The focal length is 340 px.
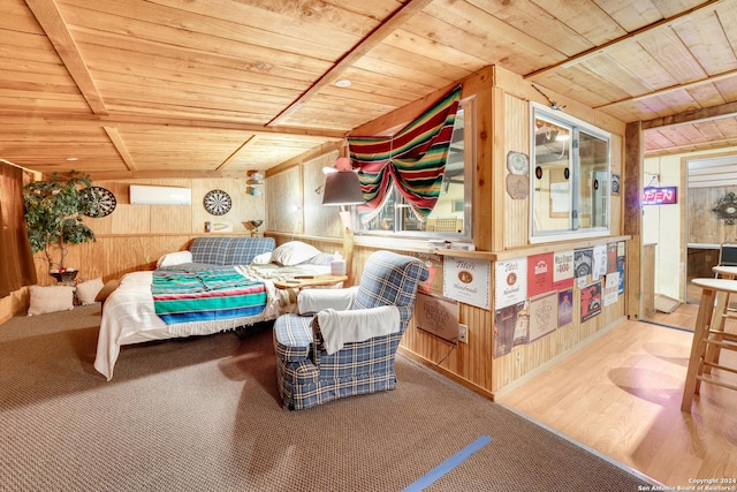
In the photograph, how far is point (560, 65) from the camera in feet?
7.41

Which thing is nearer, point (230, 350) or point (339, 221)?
point (230, 350)

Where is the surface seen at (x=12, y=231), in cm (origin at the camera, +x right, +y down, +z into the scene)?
(-425, -18, 407)

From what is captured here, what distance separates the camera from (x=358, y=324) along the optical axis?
2256 mm

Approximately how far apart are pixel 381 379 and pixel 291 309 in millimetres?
1312

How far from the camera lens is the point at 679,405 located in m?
2.27

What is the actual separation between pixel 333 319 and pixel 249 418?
2.63 ft

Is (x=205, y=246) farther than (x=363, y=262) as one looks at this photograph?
Yes

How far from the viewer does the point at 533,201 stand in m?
2.68

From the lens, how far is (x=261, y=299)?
10.7 feet

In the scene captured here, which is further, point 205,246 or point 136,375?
point 205,246

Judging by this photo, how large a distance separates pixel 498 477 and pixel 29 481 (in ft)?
7.46

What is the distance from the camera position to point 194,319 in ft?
9.77

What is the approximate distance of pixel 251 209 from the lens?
20.9ft

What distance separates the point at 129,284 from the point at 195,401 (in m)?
1.62

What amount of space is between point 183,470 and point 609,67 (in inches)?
141

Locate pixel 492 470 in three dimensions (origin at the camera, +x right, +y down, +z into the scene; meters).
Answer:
(0.62, 1.12, 1.71)

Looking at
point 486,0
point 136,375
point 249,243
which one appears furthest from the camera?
point 249,243

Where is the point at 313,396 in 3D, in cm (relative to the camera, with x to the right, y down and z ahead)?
(-36, 99, 223)

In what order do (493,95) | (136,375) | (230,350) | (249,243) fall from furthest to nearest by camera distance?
(249,243) → (230,350) → (136,375) → (493,95)

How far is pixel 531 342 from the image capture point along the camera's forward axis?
267 cm

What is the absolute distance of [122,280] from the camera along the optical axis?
355cm

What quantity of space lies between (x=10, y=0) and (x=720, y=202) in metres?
8.28
